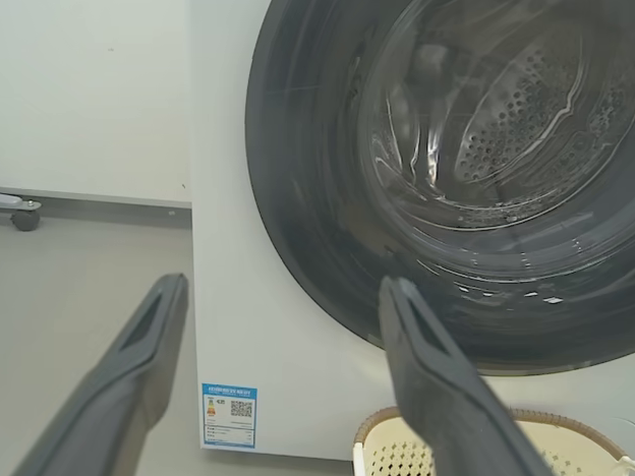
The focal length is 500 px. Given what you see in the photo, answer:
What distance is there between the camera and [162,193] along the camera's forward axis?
42.91 inches

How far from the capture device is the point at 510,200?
51.1cm

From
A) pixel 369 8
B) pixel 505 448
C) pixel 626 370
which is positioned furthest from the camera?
pixel 626 370

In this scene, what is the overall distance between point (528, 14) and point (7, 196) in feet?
3.607

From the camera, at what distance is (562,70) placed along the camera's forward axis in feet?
1.474

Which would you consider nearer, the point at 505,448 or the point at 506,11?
the point at 505,448

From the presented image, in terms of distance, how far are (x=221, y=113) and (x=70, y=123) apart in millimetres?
744

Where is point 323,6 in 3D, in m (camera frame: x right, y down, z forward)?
(0.004, -0.166, 0.355)

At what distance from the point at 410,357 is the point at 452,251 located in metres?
0.430

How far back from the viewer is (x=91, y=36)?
0.922m

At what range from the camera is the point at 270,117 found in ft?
1.273

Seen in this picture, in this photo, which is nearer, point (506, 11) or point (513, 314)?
point (506, 11)

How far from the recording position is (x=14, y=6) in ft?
2.935

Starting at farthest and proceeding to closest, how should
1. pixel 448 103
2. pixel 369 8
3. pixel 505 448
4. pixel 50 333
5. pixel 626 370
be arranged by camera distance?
pixel 50 333 > pixel 626 370 > pixel 448 103 > pixel 369 8 > pixel 505 448

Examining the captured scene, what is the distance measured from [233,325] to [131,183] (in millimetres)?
671

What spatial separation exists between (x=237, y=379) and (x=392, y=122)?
32.4 cm

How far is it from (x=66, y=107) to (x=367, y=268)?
2.708 ft

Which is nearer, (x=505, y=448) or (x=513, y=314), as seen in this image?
(x=505, y=448)

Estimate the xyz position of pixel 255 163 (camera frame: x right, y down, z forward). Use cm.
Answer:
(-5.0, -6.1, 40.7)

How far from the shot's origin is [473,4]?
1.326ft

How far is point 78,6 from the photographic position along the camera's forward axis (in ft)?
2.941

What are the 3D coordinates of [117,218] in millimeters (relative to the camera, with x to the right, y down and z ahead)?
(-482, -48, 1181)

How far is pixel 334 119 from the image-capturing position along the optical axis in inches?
16.24
